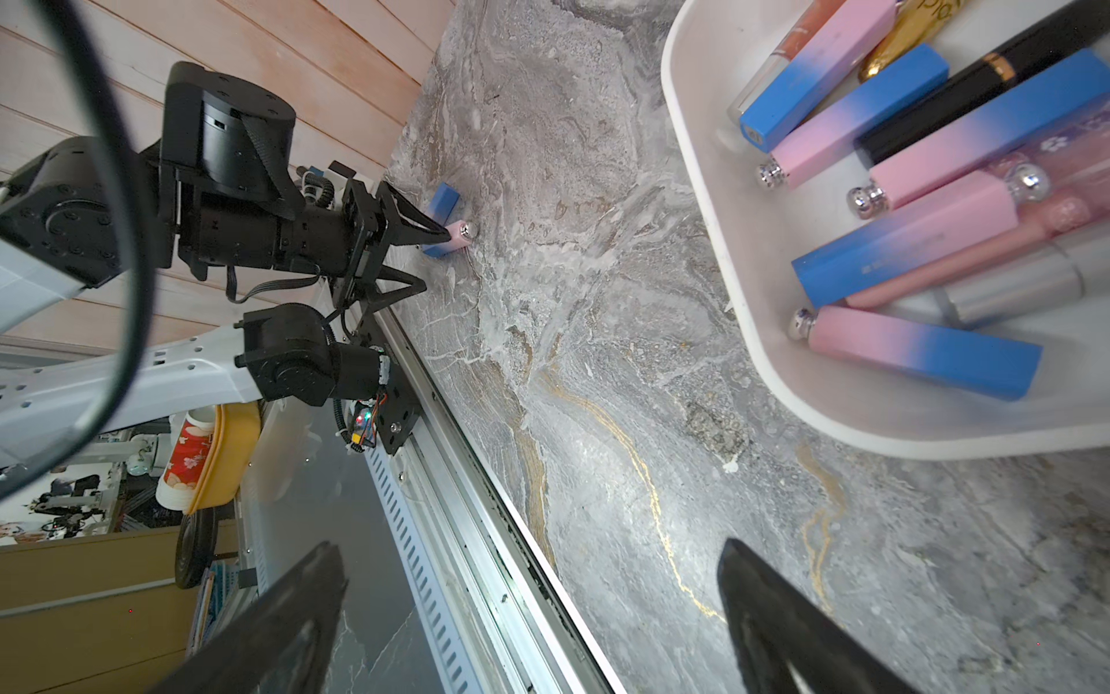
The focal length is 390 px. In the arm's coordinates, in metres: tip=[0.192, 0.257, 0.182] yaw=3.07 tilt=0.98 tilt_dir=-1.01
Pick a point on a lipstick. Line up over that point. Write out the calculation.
Lipstick: at (977, 362)
Where the gripper would land: (737, 506)
Gap right in the image ≈ 0.101 m
Gap up in the image ≈ 0.059 m
Image right, in the arm's axes = (cos(yaw), sin(yaw)) = (cos(3.07), sin(3.07)) = (-0.997, 0.072)
Image up, in the arm's axes = (-sin(yaw), cos(yaw)) = (-0.072, -0.997)
Move = gap right × image right + gap up × image up = 0.101 × (-0.997, 0.072) + 0.059 × (-0.072, -0.997) = (-0.105, -0.052) m
Target = tip + move = (0.192, 0.257) + (-0.105, -0.052) = (0.087, 0.205) m
Length of the move = √((-0.105)² + (-0.052)²) = 0.117 m
Lined up before the move (within 0.02 m)? 0.117 ≥ 0.02, so no
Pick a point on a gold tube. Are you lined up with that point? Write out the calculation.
Gold tube: at (907, 30)
Where the gripper would land: (737, 506)
Gap right in the image ≈ 0.109 m
Gap up in the image ≈ 0.212 m
Image right, in the arm's axes = (cos(yaw), sin(yaw)) = (cos(3.07), sin(3.07)) = (-0.997, 0.072)
Image up, in the arm's axes = (-sin(yaw), cos(yaw)) = (-0.072, -0.997)
Move = gap right × image right + gap up × image up = 0.109 × (-0.997, 0.072) + 0.212 × (-0.072, -0.997) = (-0.124, -0.204) m
Target = tip + move = (0.192, 0.257) + (-0.124, -0.204) = (0.068, 0.053) m
Length of the move = √((-0.124)² + (-0.204)²) = 0.239 m
Lined up (within 0.02 m)? 0.239 ≥ 0.02, so no
